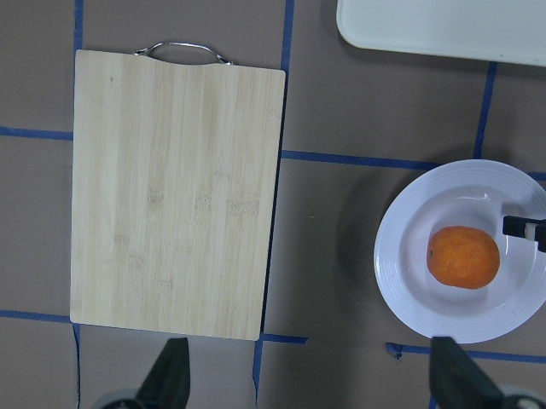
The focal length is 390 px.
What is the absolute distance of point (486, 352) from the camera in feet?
1.716

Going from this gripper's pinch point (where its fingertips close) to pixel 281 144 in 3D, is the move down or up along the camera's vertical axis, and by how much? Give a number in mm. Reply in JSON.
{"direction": "up", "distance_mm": 131}

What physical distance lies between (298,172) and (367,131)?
0.316 feet

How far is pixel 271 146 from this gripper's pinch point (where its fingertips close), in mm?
333

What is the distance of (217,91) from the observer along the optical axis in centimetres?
46.0

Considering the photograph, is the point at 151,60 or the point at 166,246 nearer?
the point at 151,60

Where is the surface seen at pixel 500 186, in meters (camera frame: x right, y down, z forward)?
(0.259, -0.020, 0.456)

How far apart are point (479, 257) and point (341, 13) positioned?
0.313 metres

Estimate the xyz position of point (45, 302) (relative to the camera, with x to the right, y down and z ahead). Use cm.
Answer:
(-30.1, 12.8, 51.2)

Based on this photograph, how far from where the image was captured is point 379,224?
495mm

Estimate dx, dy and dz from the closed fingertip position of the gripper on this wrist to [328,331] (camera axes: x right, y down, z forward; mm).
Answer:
(56, 110, 356)

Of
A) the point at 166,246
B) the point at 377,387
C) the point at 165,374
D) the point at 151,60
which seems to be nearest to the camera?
the point at 165,374

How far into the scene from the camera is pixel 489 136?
18.76 inches

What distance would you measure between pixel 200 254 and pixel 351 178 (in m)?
0.209

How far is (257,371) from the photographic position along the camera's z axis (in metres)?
0.526

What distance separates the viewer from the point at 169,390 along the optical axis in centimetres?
12.2

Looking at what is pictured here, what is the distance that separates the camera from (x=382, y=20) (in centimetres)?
45.1

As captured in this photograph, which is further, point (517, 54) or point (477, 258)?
point (517, 54)

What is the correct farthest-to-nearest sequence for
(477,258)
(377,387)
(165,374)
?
1. (377,387)
2. (477,258)
3. (165,374)

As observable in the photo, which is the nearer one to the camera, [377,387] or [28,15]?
[28,15]

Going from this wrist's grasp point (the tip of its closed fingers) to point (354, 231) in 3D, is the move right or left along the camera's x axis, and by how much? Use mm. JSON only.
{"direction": "right", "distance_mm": 86}

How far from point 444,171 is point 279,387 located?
34.9 cm

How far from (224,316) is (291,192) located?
0.180 m

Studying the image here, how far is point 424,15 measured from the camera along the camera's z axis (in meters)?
0.450

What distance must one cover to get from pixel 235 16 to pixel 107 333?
1.411ft

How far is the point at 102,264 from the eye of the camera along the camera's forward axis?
494mm

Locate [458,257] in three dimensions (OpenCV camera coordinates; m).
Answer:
(0.198, 0.059, 0.431)
